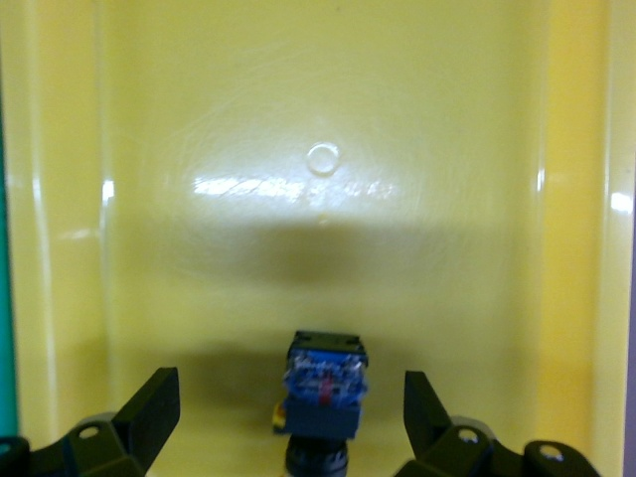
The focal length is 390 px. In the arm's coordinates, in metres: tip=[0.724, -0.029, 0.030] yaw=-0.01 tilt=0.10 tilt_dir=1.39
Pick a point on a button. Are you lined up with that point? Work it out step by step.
Button: pixel (323, 393)
Where the gripper would land: (295, 374)
Gap right in the picture ~ 0.012 m
Gap up in the picture ~ -0.008 m
Picture right, in the arm's axes = (cos(yaw), sin(yaw)) = (cos(-0.01), sin(-0.01)) = (1.000, -0.010)
Picture up, in the arm's axes = (-sin(yaw), cos(yaw)) = (0.010, 1.000)
Move = gap right * picture right + gap up * picture up = 0.012 * (1.000, -0.010) + (-0.008) * (0.010, 1.000) = (0.012, -0.008) m
Goal = tip + move = (0.724, -0.029) + (0.012, -0.008) = (0.736, -0.037) m
Distance to move = sqrt(0.012**2 + (-0.008)**2) = 0.014 m
Lined up (within 0.02 m)? 0.014 < 0.02, so yes
